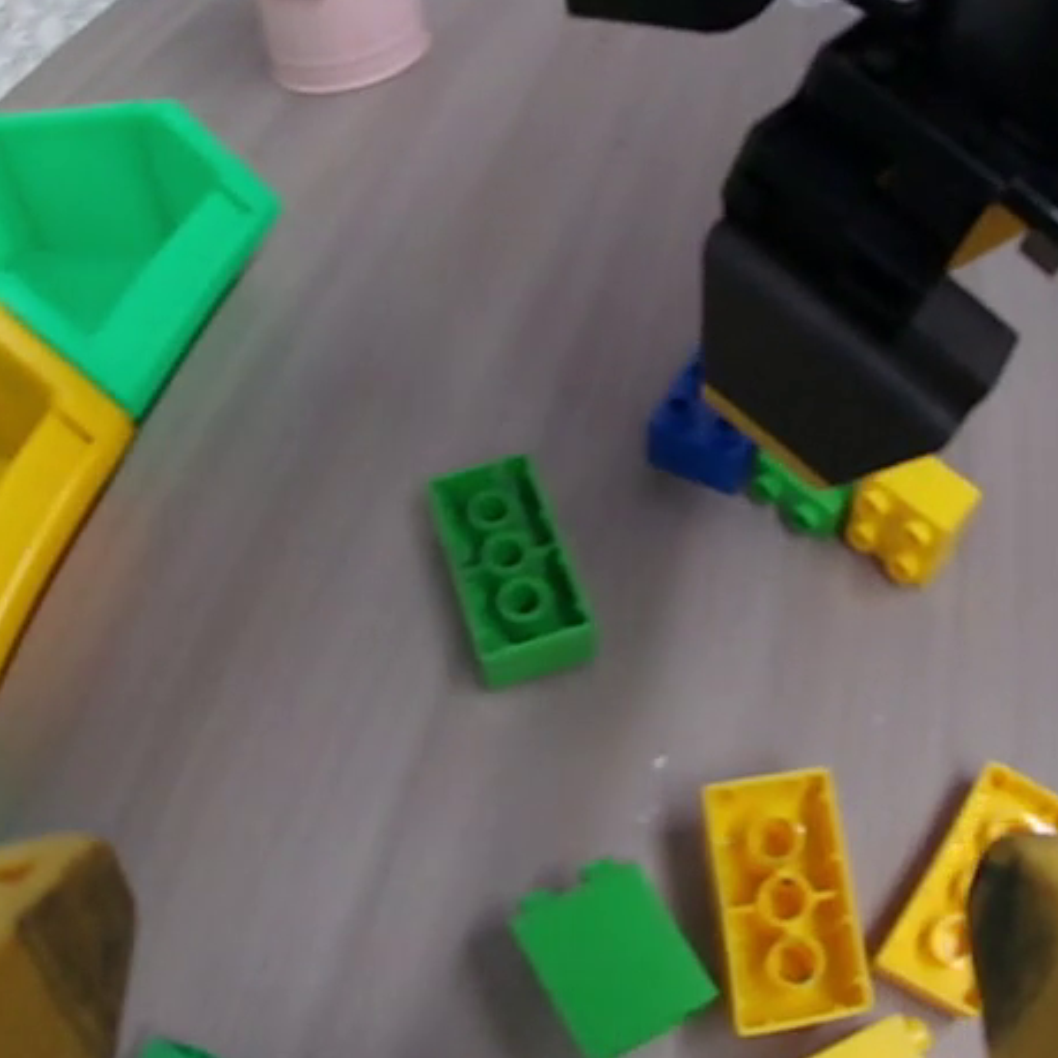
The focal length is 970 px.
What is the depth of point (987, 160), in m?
0.15
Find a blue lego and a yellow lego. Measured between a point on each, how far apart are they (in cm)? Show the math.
Blue lego: at (692, 446), depth ≈ 29.2 cm
Yellow lego: at (794, 946), depth ≈ 19.5 cm
Offset in the image plane ≈ 11.7 cm
Depth offset = 29.2 − 19.5 = 9.7 cm
Distance = √(offset in the image plane² + depth offset²) = √(11.7² + 9.7²) = 15.2 cm
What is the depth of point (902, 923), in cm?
19.8
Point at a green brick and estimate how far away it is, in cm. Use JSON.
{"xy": [621, 976], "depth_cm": 18.4}
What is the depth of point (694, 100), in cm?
45.3
